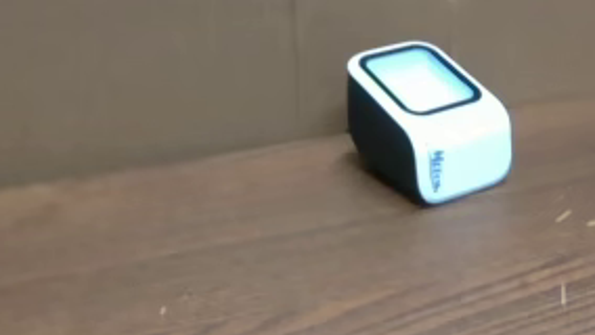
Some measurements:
What's the range from the camera to the scanner seen at (430, 118)? [mm] Return JSON.

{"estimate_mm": 510}

camera to the point at (63, 218) distance pls
[mm] Return JSON.

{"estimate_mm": 542}

the depth at the point at (489, 107)? [mm] Return JSON.

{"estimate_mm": 527}

Tell me the distance from the viewpoint to the point at (177, 68). [mm] Return JSON.

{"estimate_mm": 613}

Compute the depth of the point at (139, 88) in camera coordinates. [mm] Return JSON.

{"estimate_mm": 613}

Give the depth of the point at (441, 38) relative to the camera. [mm] Return JSON.

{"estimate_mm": 655}

Need the closer of the point at (336, 260) and the point at (118, 9) to the camera. Return JSON.

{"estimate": "point at (336, 260)"}

How far is the scanner seen at (430, 118) from the point at (63, 218)? [mm] Return JSON.

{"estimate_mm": 298}

